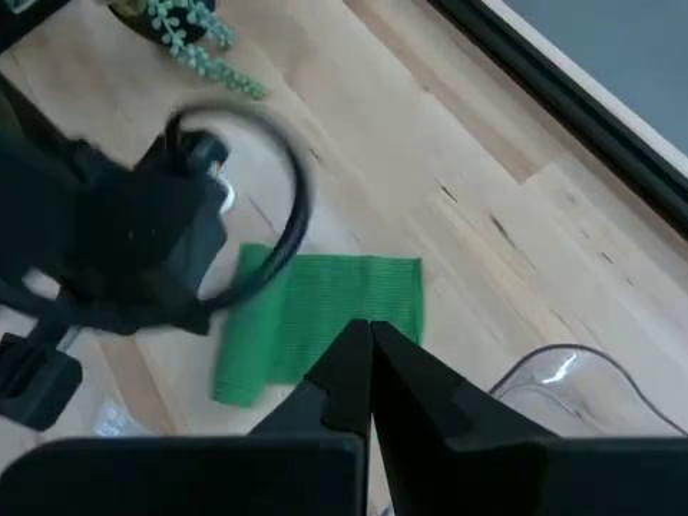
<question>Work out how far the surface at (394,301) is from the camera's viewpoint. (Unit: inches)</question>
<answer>Its depth is about 13.6 in.</answer>
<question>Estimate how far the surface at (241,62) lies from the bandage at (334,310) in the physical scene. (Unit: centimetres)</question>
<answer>I'd say 26.0 cm.</answer>
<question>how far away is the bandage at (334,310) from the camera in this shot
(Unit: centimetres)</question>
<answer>That's 35.2 cm.</answer>
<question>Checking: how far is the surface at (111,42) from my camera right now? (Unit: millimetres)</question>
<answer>Somewhere near 483 mm.</answer>
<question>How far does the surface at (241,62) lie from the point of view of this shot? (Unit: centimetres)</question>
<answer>That's 43.9 cm.</answer>
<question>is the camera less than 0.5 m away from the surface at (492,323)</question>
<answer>yep</answer>
